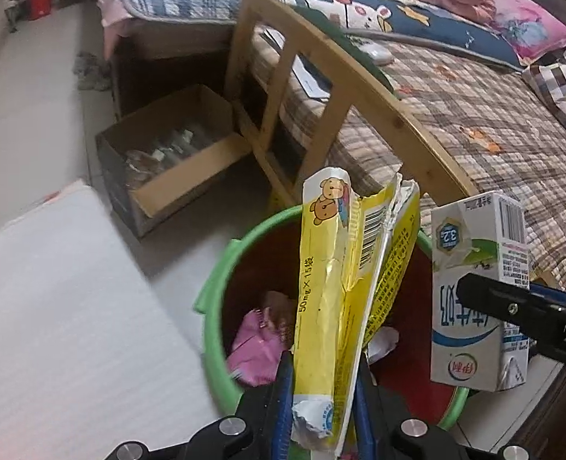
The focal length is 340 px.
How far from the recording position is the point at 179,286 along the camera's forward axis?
74.9cm

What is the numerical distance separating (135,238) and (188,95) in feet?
1.220

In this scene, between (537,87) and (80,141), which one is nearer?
(80,141)

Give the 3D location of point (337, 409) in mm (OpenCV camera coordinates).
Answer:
(17, 58, 97)

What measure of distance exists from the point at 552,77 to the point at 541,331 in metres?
1.553

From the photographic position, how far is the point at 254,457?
0.220ft

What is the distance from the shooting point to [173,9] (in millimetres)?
570

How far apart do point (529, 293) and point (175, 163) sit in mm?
762

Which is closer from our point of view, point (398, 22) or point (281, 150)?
point (281, 150)

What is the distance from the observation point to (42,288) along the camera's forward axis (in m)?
0.248

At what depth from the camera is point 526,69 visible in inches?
44.75

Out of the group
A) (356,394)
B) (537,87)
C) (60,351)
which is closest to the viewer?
(356,394)

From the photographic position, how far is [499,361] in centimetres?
13.4

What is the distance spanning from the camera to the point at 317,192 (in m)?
0.149

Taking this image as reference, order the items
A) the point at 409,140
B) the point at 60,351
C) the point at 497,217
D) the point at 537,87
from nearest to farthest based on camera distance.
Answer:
the point at 497,217 < the point at 60,351 < the point at 409,140 < the point at 537,87

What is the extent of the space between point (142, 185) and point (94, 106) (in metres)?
0.671

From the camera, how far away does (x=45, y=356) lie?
21.7 centimetres

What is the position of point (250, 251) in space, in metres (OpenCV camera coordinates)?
(-0.028, 0.019, 0.293)

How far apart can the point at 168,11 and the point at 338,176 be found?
26.01 inches

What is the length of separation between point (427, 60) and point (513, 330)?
95.0cm

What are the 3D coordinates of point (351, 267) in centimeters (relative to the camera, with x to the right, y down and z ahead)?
(2.6, 1.4, 12.5)

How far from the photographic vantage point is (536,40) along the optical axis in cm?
115.7

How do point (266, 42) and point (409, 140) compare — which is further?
point (266, 42)
